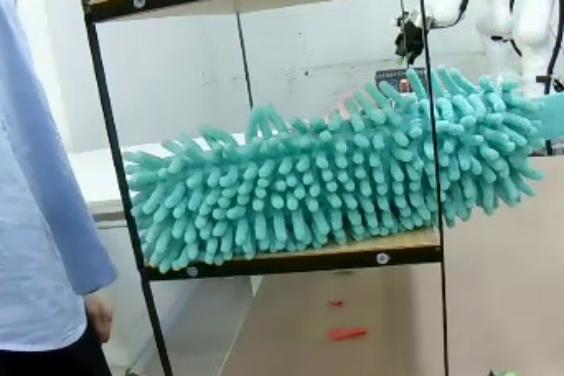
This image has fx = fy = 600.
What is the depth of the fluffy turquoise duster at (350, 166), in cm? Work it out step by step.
Actual span ~ 28.4 cm
Edge pixels: (134, 213), (540, 126)
Apparent span = sqrt((540 - 134)**2 + (213 - 126)**2) = 415 px
Depth = focal length * actual span / apparent span = 600 * 28.4 / 415 = 41.1 cm
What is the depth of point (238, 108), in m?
3.715
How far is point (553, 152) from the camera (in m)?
1.893
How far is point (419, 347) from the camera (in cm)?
54.7
